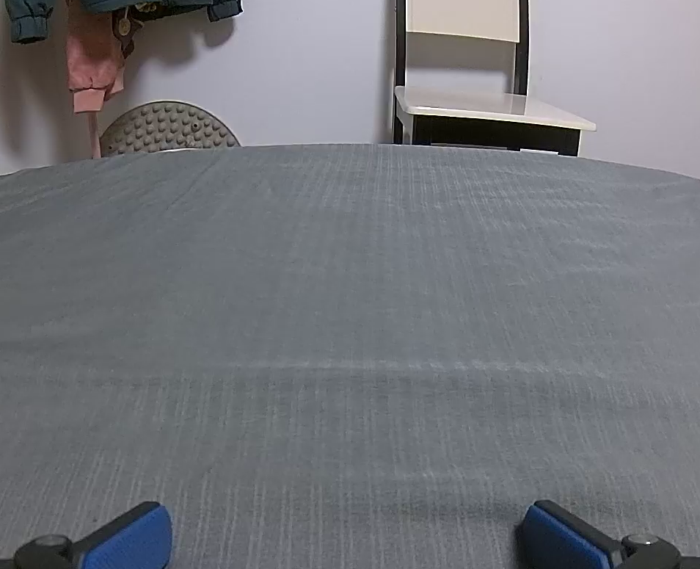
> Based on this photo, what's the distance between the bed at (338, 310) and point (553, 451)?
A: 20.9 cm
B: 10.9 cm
B
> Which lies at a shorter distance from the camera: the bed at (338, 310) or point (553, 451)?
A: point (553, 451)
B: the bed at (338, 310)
A
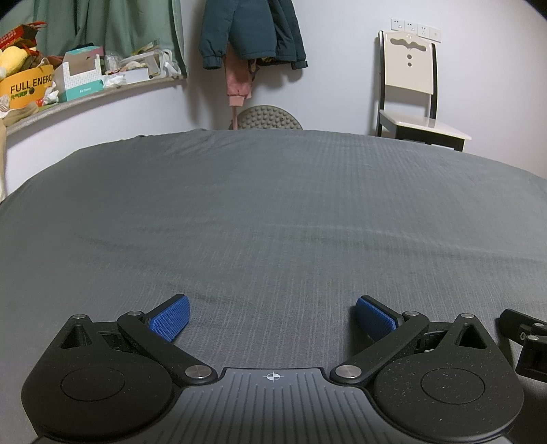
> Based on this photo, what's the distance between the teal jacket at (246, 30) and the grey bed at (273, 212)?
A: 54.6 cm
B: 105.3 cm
B
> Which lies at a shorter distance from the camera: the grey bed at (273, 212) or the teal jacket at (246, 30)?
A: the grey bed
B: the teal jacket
A
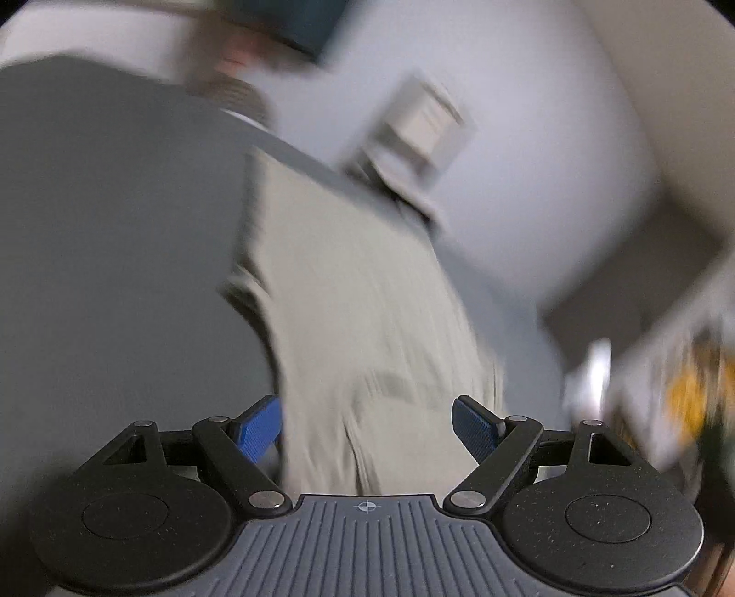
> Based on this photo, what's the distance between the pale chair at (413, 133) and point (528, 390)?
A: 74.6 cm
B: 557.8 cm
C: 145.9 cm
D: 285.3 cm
C
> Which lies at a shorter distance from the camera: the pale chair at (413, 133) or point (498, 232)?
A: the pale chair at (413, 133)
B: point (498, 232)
A
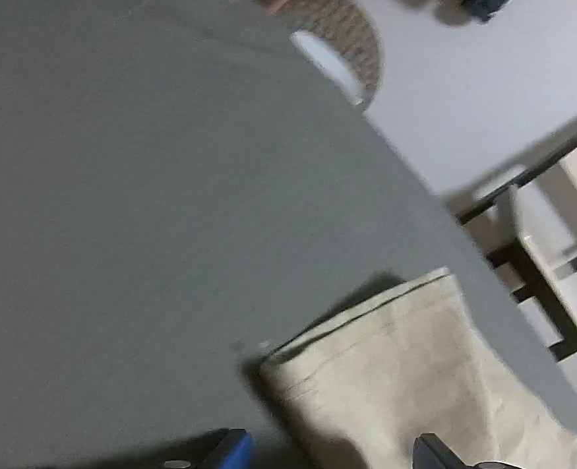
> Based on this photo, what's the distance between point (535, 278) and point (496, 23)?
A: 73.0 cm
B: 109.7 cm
A
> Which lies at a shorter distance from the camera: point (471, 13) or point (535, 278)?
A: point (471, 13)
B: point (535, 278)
B
